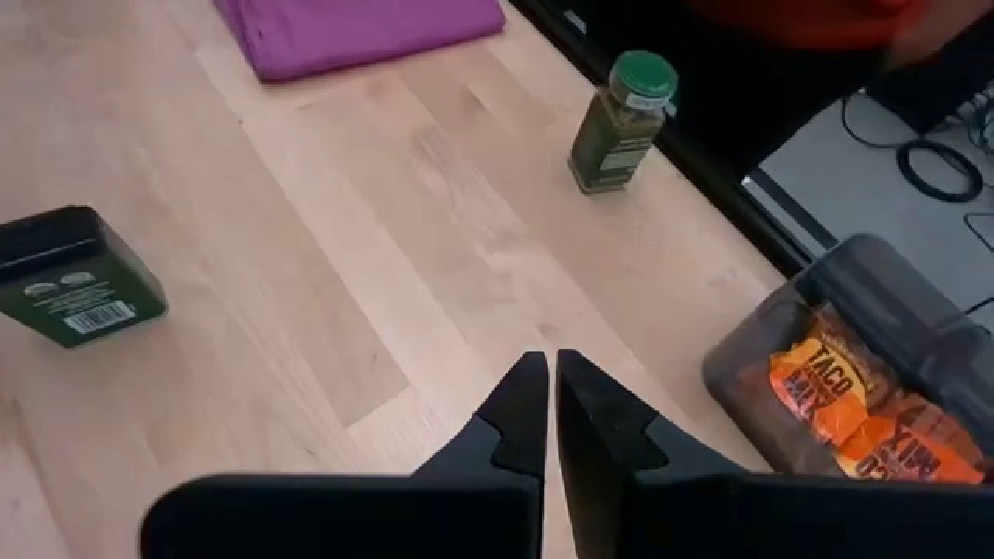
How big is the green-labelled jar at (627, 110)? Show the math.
Real size ≈ 11.2 cm
Opposite edges: (587, 193), (655, 55)
Size in the image = √((655 - 587)² + (193 - 55)²) = 154 px
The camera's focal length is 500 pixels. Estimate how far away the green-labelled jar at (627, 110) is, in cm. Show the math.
Distance = focal length × real size / size in the image = 500 × 11.2 / 154 = 36.4 cm
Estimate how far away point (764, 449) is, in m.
0.33
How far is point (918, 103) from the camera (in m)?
1.91
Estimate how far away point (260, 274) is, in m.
0.34
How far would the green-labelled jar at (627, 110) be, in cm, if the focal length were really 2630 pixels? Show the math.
Distance = focal length × real size / size in the image = 2630 × 11.2 / 154 = 191.3 cm
